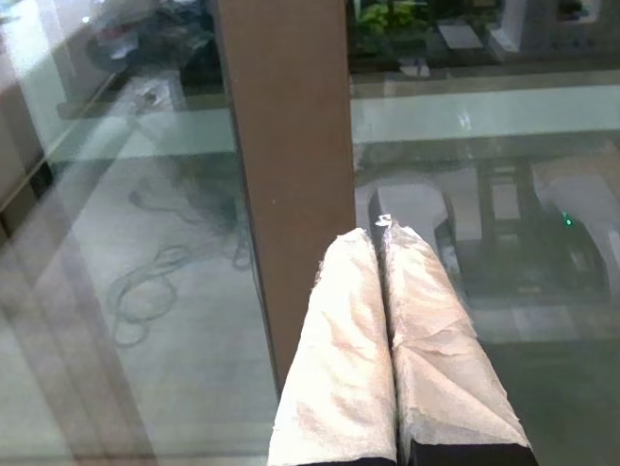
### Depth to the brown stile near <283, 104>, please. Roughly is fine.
40 centimeters

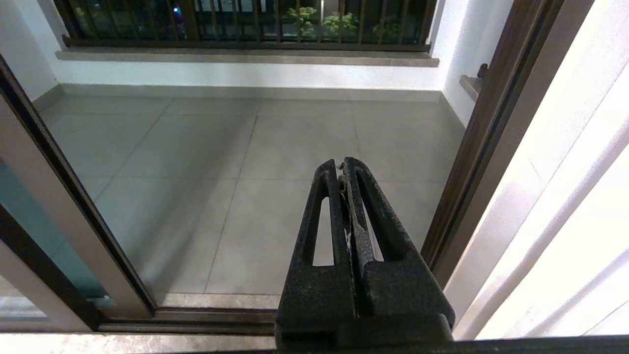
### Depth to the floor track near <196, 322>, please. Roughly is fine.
102 centimeters

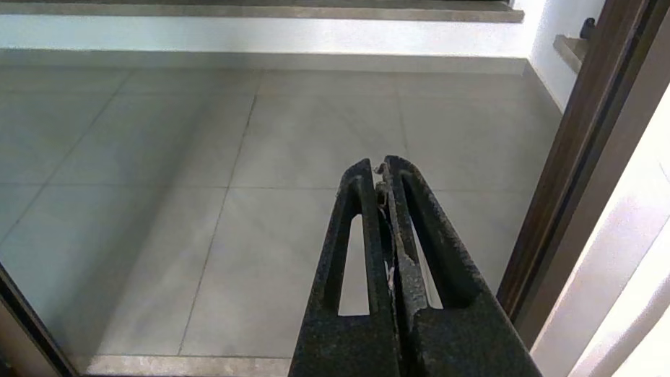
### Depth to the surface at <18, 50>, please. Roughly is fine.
198 centimeters

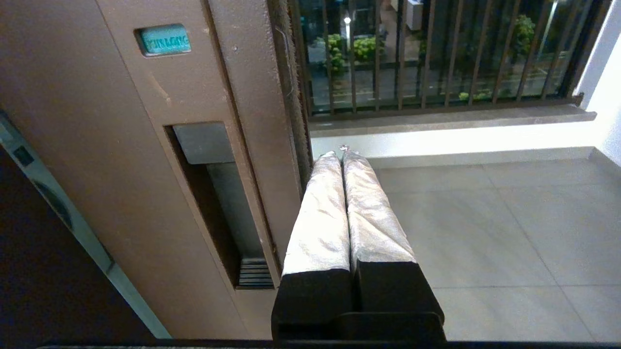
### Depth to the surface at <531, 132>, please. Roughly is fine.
164 centimeters

